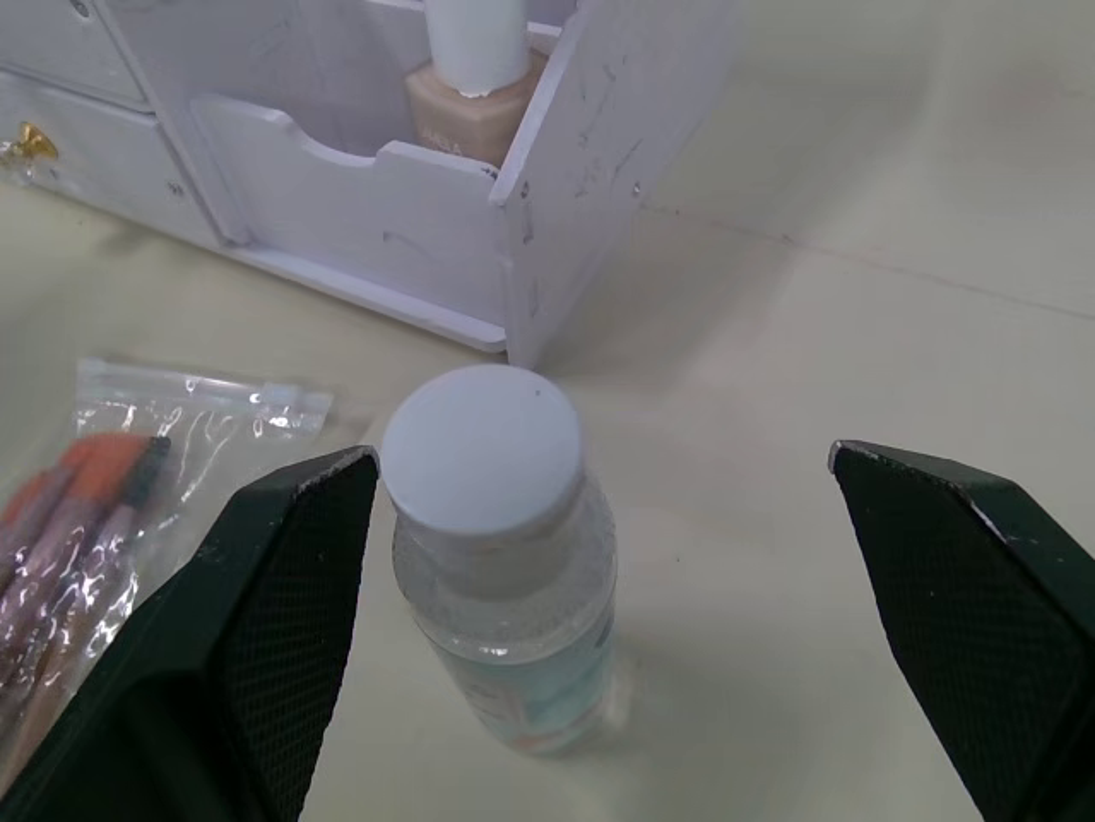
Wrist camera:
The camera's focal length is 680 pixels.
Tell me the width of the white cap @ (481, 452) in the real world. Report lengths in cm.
2.6 centimeters

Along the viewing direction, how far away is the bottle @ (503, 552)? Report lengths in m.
0.087 meters

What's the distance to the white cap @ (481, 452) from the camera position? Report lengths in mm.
88 millimeters

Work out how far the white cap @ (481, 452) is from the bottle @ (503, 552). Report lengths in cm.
1.3 centimeters

